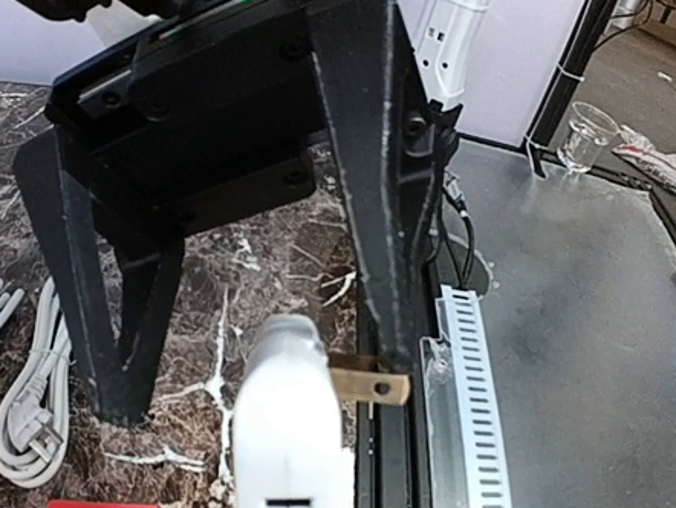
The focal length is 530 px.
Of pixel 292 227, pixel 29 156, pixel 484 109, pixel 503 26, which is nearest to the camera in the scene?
pixel 29 156

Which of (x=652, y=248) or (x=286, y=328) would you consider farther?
(x=652, y=248)

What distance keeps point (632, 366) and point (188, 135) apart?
54.1cm

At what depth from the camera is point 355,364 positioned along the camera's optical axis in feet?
0.349

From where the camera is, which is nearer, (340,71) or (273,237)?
(340,71)

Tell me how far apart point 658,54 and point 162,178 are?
6510 millimetres

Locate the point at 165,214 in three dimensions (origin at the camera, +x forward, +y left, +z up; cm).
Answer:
(16.7, 5.7, 1.3)

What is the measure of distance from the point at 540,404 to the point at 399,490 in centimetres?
16.8

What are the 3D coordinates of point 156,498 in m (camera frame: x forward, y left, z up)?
(0.311, 0.118, -0.164)

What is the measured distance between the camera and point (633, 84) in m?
3.764

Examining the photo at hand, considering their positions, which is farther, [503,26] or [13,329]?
[503,26]

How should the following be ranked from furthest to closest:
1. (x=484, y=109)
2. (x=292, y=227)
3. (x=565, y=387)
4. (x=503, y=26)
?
(x=484, y=109), (x=503, y=26), (x=292, y=227), (x=565, y=387)

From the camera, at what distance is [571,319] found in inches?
21.29

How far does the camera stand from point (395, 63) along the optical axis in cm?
10.4

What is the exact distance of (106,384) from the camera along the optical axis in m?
0.111

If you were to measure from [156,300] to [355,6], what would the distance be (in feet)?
0.321

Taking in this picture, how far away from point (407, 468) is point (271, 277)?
0.210 meters

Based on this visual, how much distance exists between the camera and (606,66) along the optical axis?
12.719 feet

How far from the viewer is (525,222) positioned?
65.0 cm

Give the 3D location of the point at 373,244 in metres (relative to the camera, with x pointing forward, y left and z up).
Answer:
(0.098, -0.007, 0.002)

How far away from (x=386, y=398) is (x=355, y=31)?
7.7 centimetres

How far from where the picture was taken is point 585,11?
0.628 meters

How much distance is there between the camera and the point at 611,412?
45.8 centimetres
